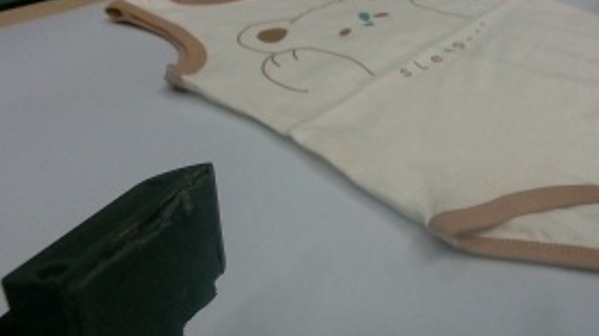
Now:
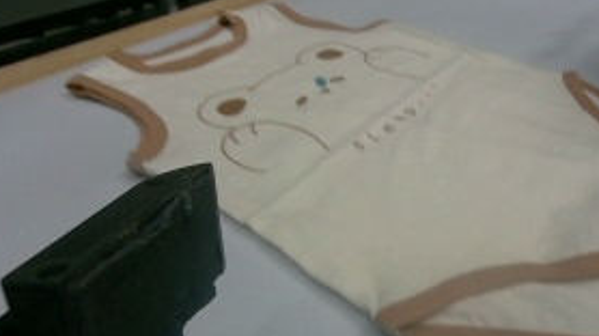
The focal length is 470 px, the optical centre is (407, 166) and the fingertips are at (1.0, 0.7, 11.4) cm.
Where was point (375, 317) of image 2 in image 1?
[429, 225]
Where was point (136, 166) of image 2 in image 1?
[176, 80]
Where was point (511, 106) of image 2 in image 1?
[567, 44]
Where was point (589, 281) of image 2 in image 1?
out of view
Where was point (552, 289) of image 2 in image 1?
out of view
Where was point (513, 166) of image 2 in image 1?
[573, 97]
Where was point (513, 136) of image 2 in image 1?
[571, 71]
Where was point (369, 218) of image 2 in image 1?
[419, 136]
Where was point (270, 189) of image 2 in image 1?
[312, 107]
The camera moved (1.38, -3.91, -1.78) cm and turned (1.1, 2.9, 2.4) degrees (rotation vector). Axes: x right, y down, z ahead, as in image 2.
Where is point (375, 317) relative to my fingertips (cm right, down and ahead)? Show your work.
Same point in image 1: (429, 225)
Lens distortion: small
With the camera's turn undone = (429, 225) rotated by (-1.1, -2.9, -2.4) degrees = (408, 234)
Parallax in y = 234 - 317 = -83 px
Pixels from centre = 234 - 166 = 68 px
Depth = (focal length × move down - pixels from centre × move ahead) / parallax = (470 × (-3.91) - 68 × (-1.78)) / (-83) = (-1837.7 - (-121.04)) / (-83) = -1716.66 / (-83) = 20.7 cm
Right of the camera = (x - centre x) × depth / focal length = (375 - 407) × 20.7 / 470 = -1.4 cm
Down from the camera = (y - centre y) × depth / focal length = (317 - 166) × 20.7 / 470 = 6.7 cm
Offset = (right, down, depth) - fingertips = (-1.4, 6.7, 20.7) - (1.0, 0.7, 11.4) = (-2.4, 6.0, 9.3) cm
Would the fingertips close on that exact spot? no
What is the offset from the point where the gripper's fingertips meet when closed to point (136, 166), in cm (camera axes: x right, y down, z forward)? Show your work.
Same point in image 1: (176, 80)
Lens distortion: small
With the camera's turn undone = (176, 80) rotated by (-1.1, -2.9, -2.4) degrees = (143, 98)
Parallax in y = 98 - 166 = -68 px
Pixels from centre = 98 - 166 = -68 px
Depth = (focal length × move down - pixels from centre × move ahead) / parallax = (470 × (-3.91) - (-68) × (-1.78)) / (-68) = (-1837.7 - 121.04) / (-68) = -1958.74 / (-68) = 28.8 cm
Right of the camera = (x - centre x) × depth / focal length = (136 - 407) × 28.8 / 470 = -16.6 cm
Down from the camera = (y - centre y) × depth / focal length = (166 - 166) × 28.8 / 470 = 0.0 cm
Offset = (right, down, depth) - fingertips = (-16.6, 0.0, 28.8) - (1.0, 0.7, 11.4) = (-17.6, -0.7, 17.4) cm
Would the fingertips close on that exact spot? no
